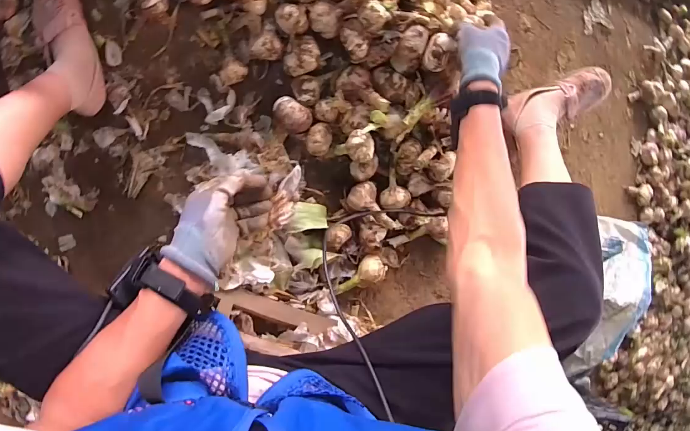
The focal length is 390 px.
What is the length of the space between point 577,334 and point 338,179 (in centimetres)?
42.7

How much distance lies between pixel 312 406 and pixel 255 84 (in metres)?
0.483

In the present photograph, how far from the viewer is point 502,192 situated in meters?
0.362

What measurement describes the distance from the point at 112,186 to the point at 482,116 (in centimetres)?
56.0

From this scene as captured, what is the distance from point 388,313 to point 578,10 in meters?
0.783

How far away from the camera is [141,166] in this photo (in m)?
0.554

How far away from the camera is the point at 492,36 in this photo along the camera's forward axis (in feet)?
1.409

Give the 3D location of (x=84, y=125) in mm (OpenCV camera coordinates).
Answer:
(-428, -139, 528)

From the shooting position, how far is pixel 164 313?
32.5 cm

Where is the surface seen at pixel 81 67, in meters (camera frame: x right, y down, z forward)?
(-0.360, -0.197, 0.417)

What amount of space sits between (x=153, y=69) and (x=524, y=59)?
0.695 m

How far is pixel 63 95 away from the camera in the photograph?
380 millimetres

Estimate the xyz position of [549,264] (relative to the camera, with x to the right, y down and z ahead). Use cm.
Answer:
(22.8, 6.0, 39.0)

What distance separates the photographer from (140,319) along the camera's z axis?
313mm

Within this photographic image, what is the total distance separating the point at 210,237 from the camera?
362 mm

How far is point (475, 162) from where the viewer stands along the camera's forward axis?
383 millimetres

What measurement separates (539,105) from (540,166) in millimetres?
131

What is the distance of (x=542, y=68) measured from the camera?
0.708m
